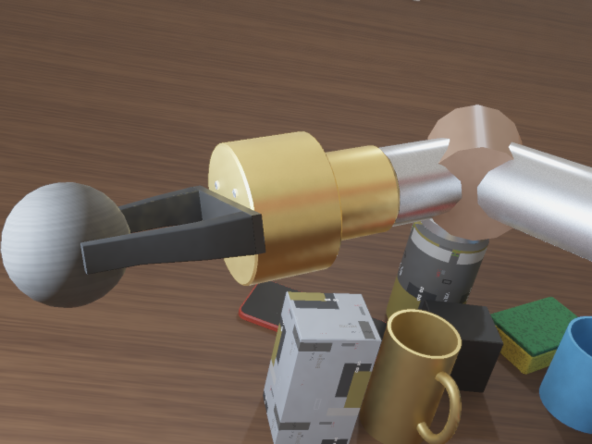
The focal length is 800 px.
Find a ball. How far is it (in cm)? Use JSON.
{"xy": [56, 241], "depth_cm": 39.6}
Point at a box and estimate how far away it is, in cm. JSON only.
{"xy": [319, 367], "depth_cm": 68.5}
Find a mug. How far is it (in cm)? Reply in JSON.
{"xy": [413, 380], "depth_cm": 71.3}
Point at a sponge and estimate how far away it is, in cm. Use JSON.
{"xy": [532, 332], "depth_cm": 90.1}
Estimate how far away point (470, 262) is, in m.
0.843
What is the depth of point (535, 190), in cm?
45.6
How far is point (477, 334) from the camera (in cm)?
81.6
